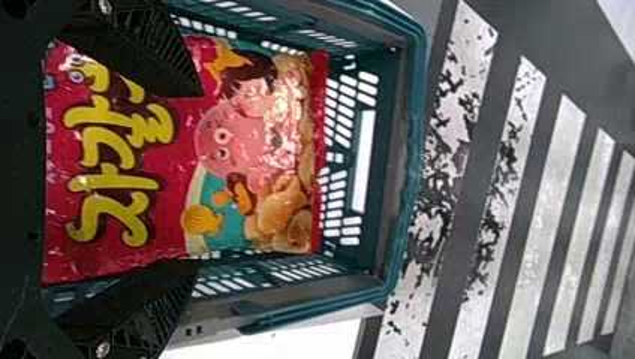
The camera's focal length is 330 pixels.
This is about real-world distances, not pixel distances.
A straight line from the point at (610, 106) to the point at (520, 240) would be 1.9 m long.
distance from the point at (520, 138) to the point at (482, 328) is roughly 1.4 m
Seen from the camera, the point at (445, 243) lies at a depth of 1.9 m.
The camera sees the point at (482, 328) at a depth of 2.3 m.
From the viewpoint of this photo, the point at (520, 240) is 2.4 m away.
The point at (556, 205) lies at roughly 2.7 m from the camera.
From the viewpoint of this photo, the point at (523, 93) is 2.1 m away.
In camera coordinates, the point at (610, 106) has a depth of 3.1 m.
